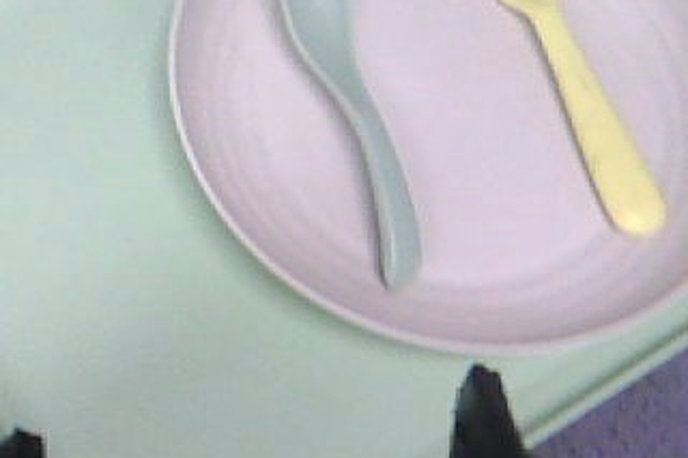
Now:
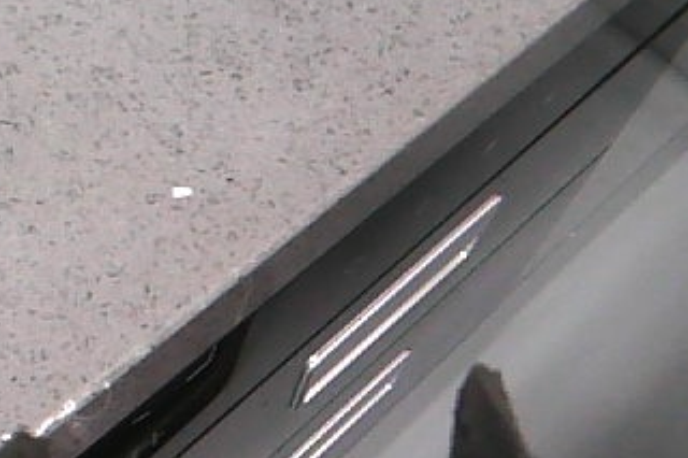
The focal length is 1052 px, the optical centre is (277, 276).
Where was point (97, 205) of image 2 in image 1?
out of view
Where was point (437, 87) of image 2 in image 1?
out of view
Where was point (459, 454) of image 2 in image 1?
on the gripper
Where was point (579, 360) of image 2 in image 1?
out of view
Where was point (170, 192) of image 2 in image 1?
out of view
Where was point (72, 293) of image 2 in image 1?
out of view
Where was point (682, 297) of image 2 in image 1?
out of view
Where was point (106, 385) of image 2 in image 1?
out of view
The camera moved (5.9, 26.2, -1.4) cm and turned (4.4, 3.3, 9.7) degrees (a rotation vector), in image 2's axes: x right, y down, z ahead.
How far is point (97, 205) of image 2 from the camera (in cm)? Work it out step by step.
Match in image 1: out of view, so can't triangulate
Estimated depth ≈ 29.9 cm
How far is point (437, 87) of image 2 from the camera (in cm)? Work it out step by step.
Match in image 1: out of view, so can't triangulate
Estimated depth ≈ 33.0 cm
